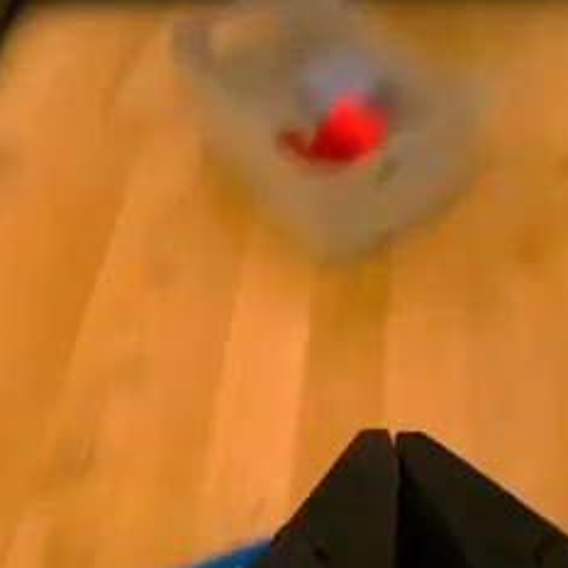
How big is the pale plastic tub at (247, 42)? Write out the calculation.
Real size: about 21.4 cm
Edges: (209, 10), (435, 208)
Apparent size = sqrt((435 - 209)^2 + (208 - 10)^2) = 300 px
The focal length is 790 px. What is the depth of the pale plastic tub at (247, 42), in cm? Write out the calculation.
Distance from the camera = focal length * real size / apparent size = 790 * 21.4 / 300 = 56.4 cm
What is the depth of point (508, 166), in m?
0.55
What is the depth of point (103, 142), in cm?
59.9
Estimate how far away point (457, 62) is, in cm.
62.7
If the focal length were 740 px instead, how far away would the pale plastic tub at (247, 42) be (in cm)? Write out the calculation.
Distance from the camera = focal length * real size / apparent size = 740 * 21.4 / 300 = 52.8 cm
